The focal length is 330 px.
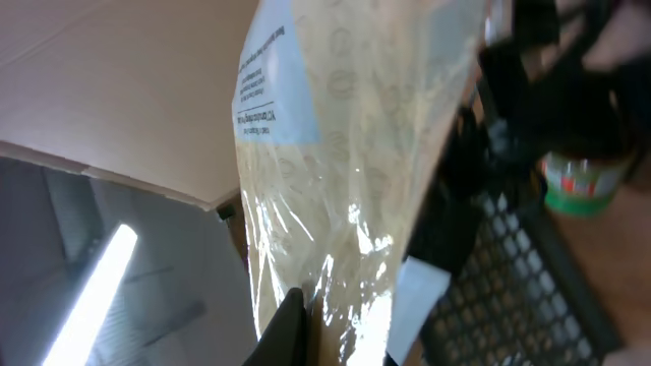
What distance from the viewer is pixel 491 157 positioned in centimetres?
28.0

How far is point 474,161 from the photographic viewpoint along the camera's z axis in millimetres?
302

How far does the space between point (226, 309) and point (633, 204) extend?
2636 millimetres

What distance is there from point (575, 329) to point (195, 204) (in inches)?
41.24

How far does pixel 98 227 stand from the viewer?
6.907 feet

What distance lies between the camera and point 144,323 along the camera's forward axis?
2126 millimetres

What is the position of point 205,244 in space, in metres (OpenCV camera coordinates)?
(-0.948, 0.508, 2.681)

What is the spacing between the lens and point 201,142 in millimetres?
799

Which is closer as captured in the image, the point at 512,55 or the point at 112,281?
the point at 512,55

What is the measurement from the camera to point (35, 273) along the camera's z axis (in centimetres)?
171.0

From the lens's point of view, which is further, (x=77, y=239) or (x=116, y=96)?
(x=77, y=239)

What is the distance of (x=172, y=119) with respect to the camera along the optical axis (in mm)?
675

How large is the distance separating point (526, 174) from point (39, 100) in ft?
2.198

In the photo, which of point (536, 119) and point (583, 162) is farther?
point (583, 162)

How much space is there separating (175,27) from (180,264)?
2.450 m

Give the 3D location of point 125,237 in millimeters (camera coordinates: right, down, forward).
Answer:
(-1163, 326, 1936)

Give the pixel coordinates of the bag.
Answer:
(346, 153)

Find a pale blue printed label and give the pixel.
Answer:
(271, 102)

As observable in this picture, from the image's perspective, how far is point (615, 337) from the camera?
450mm
